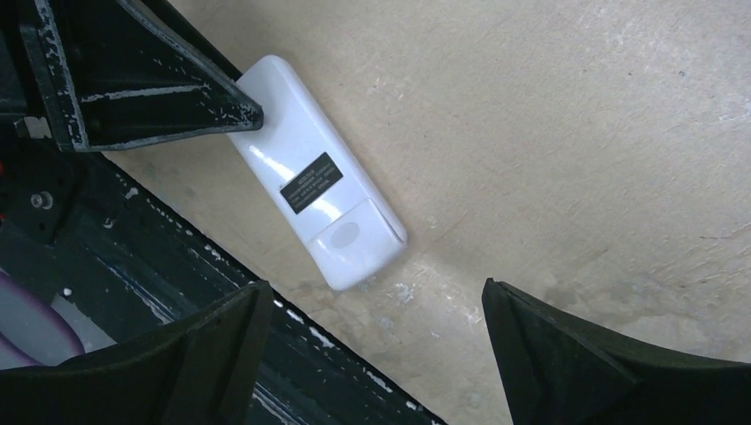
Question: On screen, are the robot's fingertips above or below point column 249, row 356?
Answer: Above.

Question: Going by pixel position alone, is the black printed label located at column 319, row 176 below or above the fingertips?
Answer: Above.

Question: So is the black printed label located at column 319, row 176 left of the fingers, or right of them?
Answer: left

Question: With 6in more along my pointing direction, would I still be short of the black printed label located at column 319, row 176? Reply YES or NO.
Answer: NO.

